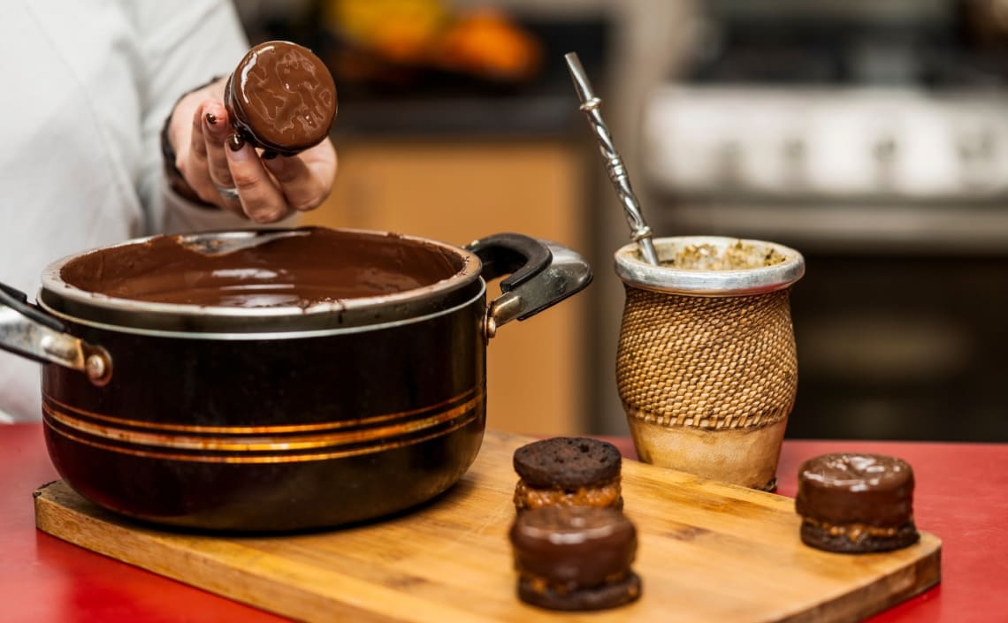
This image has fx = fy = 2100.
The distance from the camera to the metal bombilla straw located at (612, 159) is 40 in.
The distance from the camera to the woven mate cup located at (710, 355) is 38 in.
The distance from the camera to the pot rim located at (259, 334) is 35 in.
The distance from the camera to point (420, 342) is 36 in.
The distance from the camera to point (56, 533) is 37 in.
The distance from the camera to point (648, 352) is 39 in.
